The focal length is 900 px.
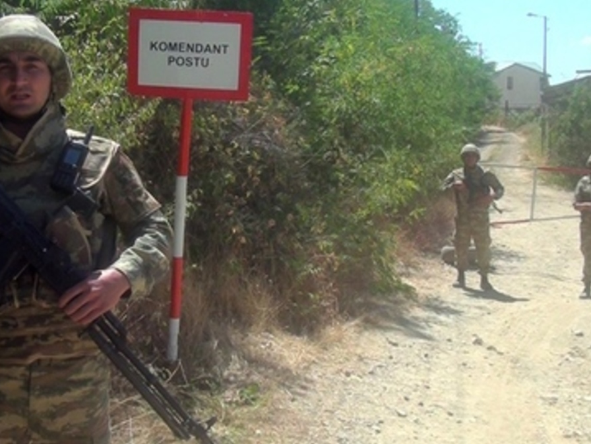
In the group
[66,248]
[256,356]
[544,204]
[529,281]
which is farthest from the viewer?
[544,204]

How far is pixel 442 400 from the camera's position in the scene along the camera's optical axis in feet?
19.9

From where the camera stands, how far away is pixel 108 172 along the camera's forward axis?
255cm

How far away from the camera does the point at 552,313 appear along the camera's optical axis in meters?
9.19

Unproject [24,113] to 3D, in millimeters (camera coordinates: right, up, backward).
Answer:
(-740, 297, -2443)

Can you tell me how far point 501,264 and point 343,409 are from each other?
7435 mm

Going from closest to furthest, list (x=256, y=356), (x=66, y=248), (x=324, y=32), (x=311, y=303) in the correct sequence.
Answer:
(x=66, y=248), (x=256, y=356), (x=311, y=303), (x=324, y=32)

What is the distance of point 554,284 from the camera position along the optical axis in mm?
11204

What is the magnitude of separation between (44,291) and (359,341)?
5.01m

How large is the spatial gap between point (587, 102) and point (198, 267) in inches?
880

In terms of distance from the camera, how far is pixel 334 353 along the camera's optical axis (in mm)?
6763

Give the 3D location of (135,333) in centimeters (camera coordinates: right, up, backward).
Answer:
(-93, -65, -523)

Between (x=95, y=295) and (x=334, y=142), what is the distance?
5.96 metres

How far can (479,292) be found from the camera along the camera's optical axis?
10341 mm

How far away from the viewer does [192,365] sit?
5.41 meters

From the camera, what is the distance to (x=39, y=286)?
2428 mm

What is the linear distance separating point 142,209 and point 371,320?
5.52 meters

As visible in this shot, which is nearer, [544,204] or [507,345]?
[507,345]

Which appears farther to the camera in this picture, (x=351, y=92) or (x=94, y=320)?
(x=351, y=92)

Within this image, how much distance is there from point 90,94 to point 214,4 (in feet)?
11.5

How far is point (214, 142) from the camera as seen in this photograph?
20.4 ft

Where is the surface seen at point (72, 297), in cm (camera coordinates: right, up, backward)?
(-57, -19, -230)

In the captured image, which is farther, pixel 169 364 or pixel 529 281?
pixel 529 281
